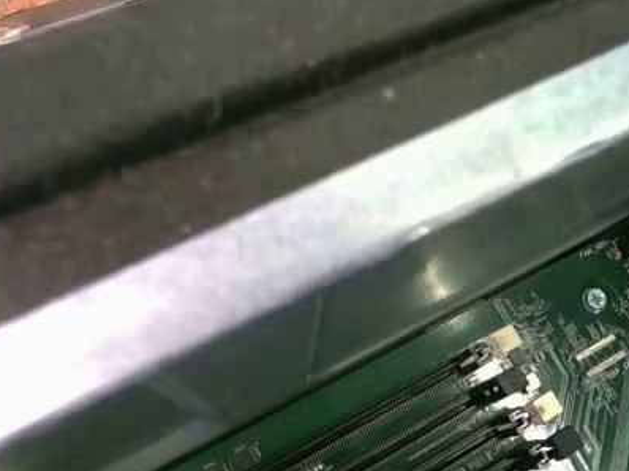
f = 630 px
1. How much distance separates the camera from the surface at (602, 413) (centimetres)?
17 cm.
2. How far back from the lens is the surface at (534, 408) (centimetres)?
16 cm.
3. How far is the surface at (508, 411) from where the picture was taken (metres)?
0.17 m.
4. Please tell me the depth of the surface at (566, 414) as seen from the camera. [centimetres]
17 cm.
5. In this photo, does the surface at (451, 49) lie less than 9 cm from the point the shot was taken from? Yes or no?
Yes.
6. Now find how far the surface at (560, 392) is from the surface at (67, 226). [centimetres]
17 cm.
